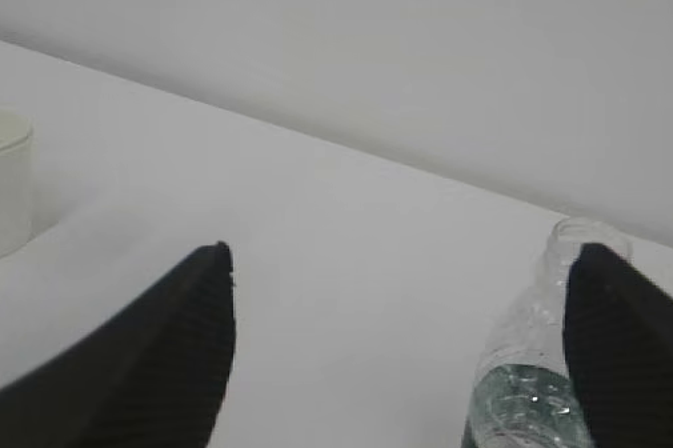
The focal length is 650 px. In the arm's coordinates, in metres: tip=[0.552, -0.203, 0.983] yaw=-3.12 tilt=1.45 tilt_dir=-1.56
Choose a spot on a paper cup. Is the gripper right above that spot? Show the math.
Paper cup: at (1, 131)
Where the gripper would land: below the image
Gap right in the image ≈ -0.234 m
Gap up in the image ≈ 0.280 m
Image right, in the arm's axes = (cos(yaw), sin(yaw)) = (cos(-3.12), sin(-3.12)) = (-1.000, -0.022)
Image up, in the arm's axes = (-sin(yaw), cos(yaw)) = (0.022, -1.000)
Move = gap right × image right + gap up × image up = -0.234 × (-1.000, -0.022) + 0.280 × (0.022, -1.000) = (0.240, -0.275) m
Goal = tip + move = (0.552, -0.203) + (0.240, -0.275) = (0.792, -0.478) m
Distance to move = √(0.240² + (-0.275)²) = 0.365 m
Lined up (within 0.02 m)? 0.365 ≥ 0.02, so no
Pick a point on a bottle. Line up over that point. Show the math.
Bottle: at (525, 430)
Where the gripper would land: below the image
Gap right in the image ≈ 0.067 m
Gap up in the image ≈ 0.068 m
Image right, in the arm's axes = (cos(yaw), sin(yaw)) = (cos(-3.12), sin(-3.12)) = (-1.000, -0.022)
Image up, in the arm's axes = (-sin(yaw), cos(yaw)) = (0.022, -1.000)
Move = gap right × image right + gap up × image up = 0.067 × (-1.000, -0.022) + 0.068 × (0.022, -1.000) = (-0.066, -0.069) m
Goal = tip + move = (0.552, -0.203) + (-0.066, -0.069) = (0.486, -0.272) m
Distance to move = √((-0.066)² + (-0.069)²) = 0.095 m
Already lined up (within 0.02 m)? 0.095 ≥ 0.02, so no
